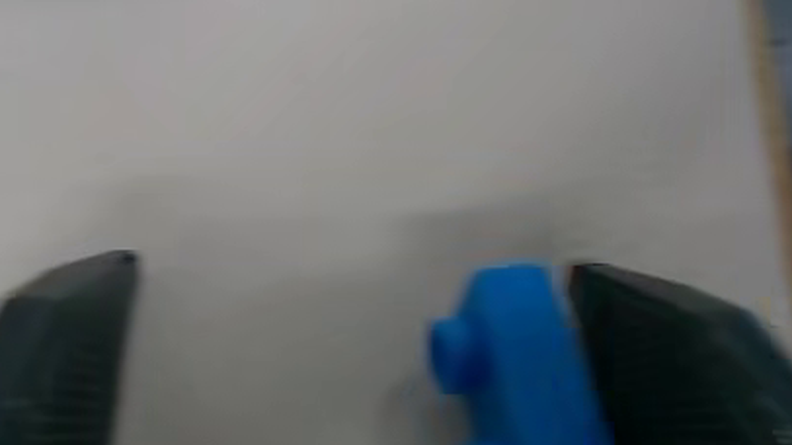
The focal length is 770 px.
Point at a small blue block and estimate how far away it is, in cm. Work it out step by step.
Position in the image: (527, 412)
Edges: (471, 427), (593, 391)
Apparent span = √((593 - 471)² + (427 - 391)²) = 127 px
Physical span ≈ 1.4 cm
Depth = focal length · physical span / apparent span = 770 · 1.4 / 127 = 8.5 cm
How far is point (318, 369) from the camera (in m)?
0.097
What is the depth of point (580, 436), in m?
0.081
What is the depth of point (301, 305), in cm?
10.1
